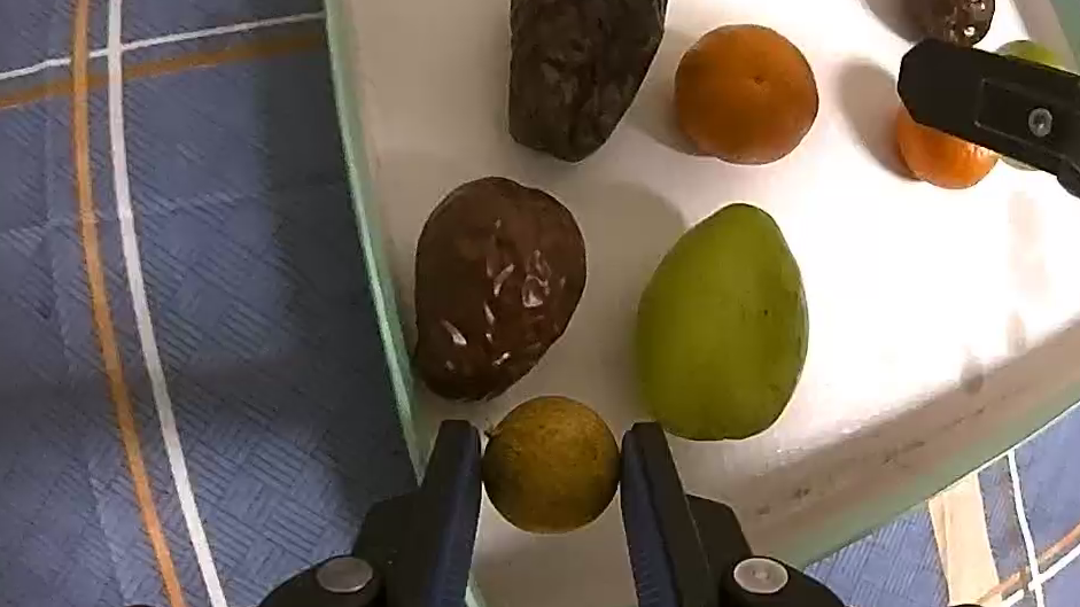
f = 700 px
Test: the green pear at pixel <724, 320> width greater than 1 inch?
Yep.

Which has more distance from the camera: the green pear at pixel <724, 320> or the yellow fruit at pixel <552, 454>?
The green pear.

